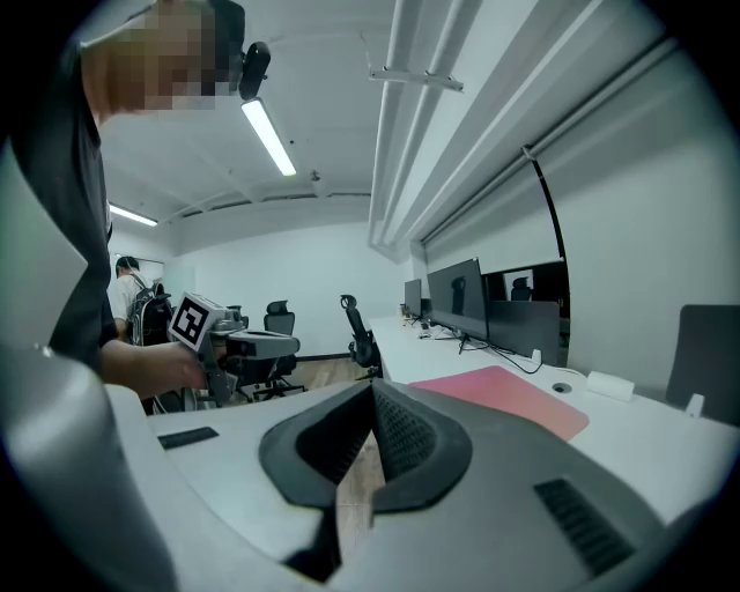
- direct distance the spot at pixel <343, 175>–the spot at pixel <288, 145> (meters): 1.1
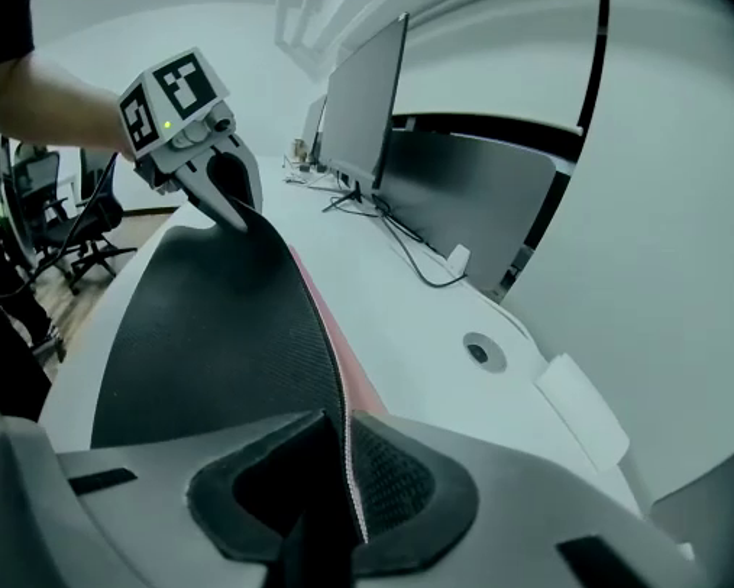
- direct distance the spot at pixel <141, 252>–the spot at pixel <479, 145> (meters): 0.6
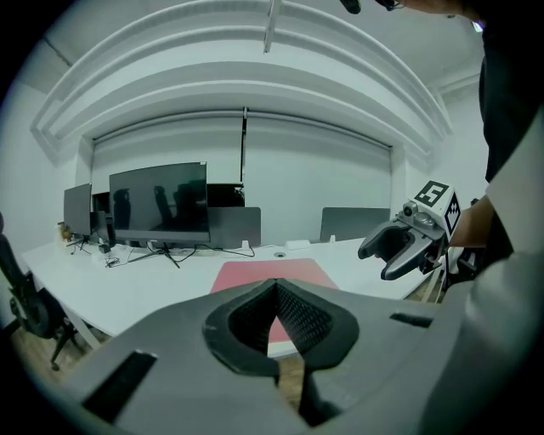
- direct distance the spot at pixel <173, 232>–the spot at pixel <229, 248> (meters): 0.3
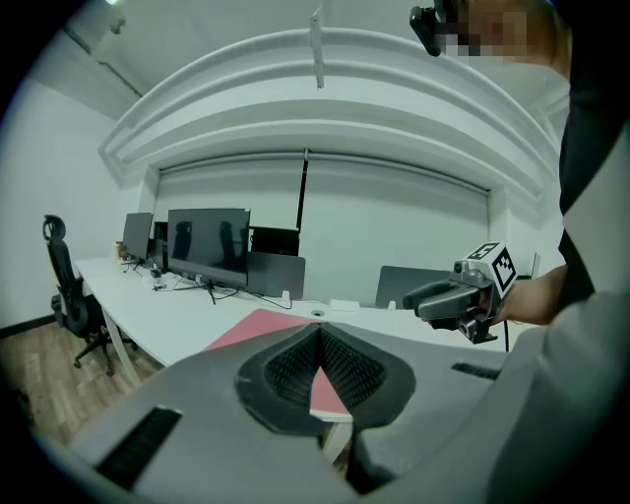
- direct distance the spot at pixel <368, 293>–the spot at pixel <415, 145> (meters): 1.1
